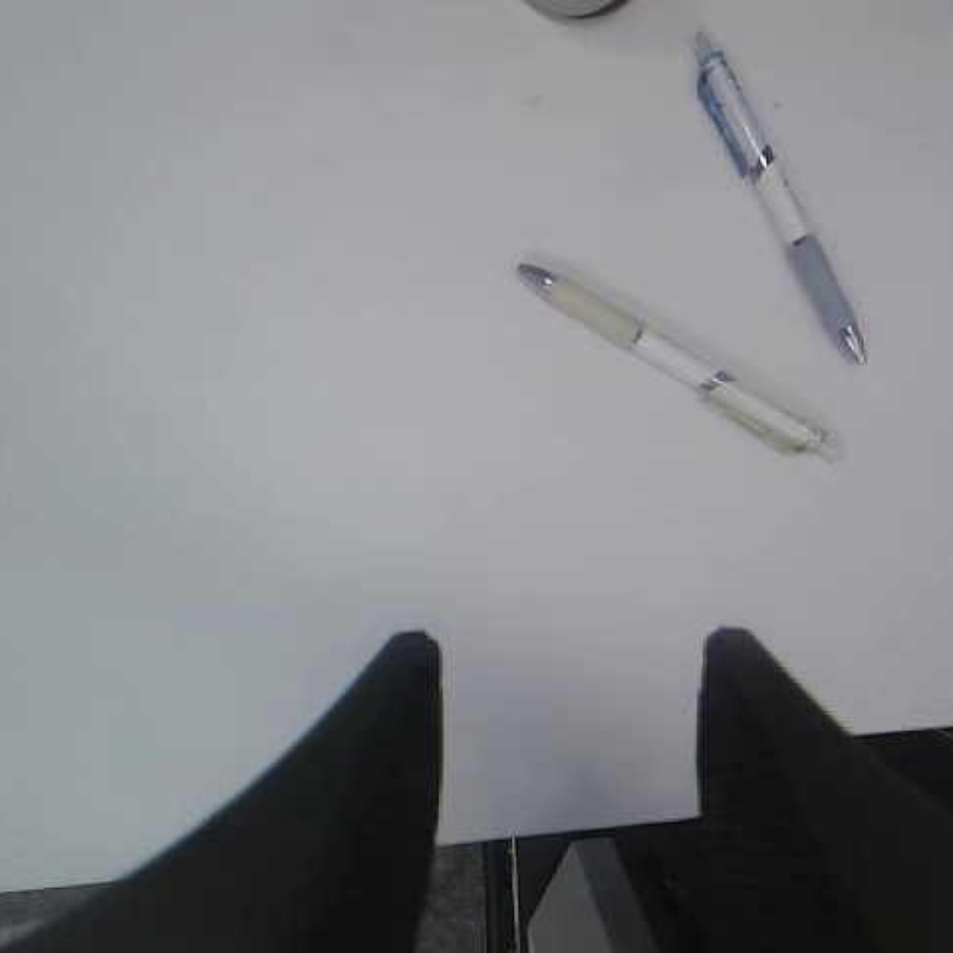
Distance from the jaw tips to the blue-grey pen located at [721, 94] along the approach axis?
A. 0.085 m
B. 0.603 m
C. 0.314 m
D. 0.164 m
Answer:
C
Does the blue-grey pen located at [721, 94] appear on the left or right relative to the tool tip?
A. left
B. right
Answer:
B
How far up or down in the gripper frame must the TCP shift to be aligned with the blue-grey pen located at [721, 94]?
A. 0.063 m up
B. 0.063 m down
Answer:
A
